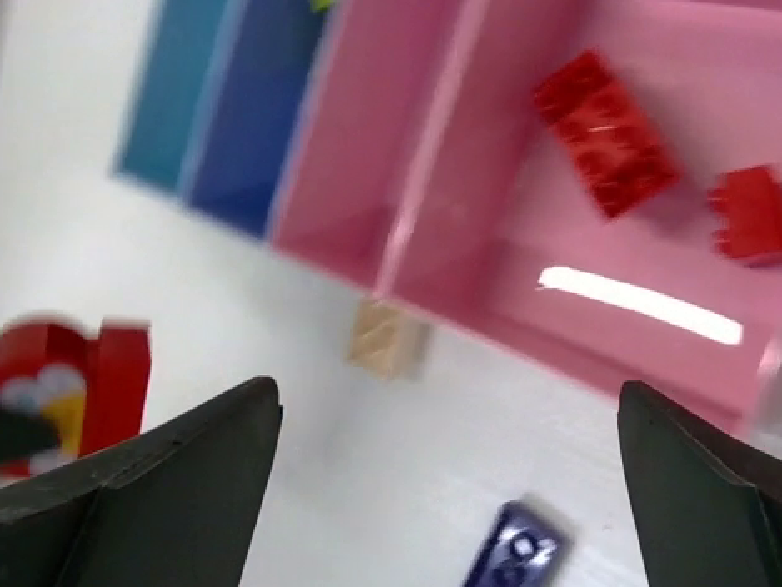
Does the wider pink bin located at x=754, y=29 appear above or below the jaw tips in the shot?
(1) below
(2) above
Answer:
2
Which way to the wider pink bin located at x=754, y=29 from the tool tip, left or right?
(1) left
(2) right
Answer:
2
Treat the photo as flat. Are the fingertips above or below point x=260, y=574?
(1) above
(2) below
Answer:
1
